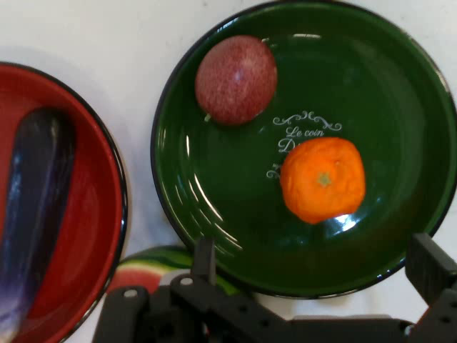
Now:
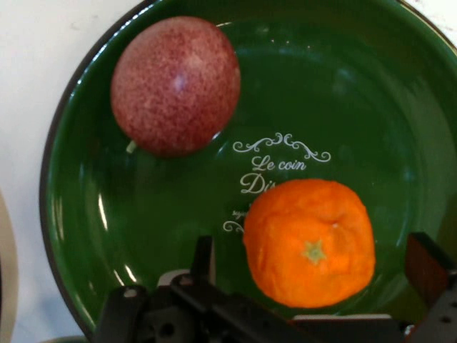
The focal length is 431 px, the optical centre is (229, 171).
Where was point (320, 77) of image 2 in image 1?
[333, 72]
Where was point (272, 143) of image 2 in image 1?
[300, 118]
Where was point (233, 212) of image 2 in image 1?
[273, 164]
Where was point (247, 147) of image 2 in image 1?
[282, 121]
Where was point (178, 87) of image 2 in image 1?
[238, 78]
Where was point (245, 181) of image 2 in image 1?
[281, 143]
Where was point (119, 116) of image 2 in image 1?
[201, 98]
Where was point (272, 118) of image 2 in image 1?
[300, 101]
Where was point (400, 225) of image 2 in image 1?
[391, 173]
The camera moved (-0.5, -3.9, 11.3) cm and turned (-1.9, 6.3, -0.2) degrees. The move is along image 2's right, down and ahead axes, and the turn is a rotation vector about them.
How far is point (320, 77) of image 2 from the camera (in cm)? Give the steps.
In image 1: (333, 72)
Lens distortion: small
Corrected for the turn = (333, 72) rotated by (1.9, -6.3, 0.2) degrees = (285, 59)
Parallax in x = 285 - 320 = -35 px
Pixels from centre = 285 - 229 = 56 px
Depth = (focal length * move right - pixels from centre * move ahead) / parallax = (431 * (-0.5) - 56 * 11.3) / (-35) = (-215.5 - 632.8) / (-35) = -848.3 / (-35) = 24.2 cm
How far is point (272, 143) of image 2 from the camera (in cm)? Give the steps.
In image 1: (300, 118)
Lens distortion: small
Corrected for the turn = (300, 118) rotated by (1.9, -6.3, 0.2) degrees = (252, 104)
Parallax in y = 104 - 143 = -39 px
Pixels from centre = 104 - 171 = -67 px
Depth = (focal length * move down - pixels from centre * move ahead) / parallax = (431 * (-3.9) - (-67) * 11.3) / (-39) = (-1680.9 - (-757.1)) / (-39) = -923.8 / (-39) = 23.7 cm
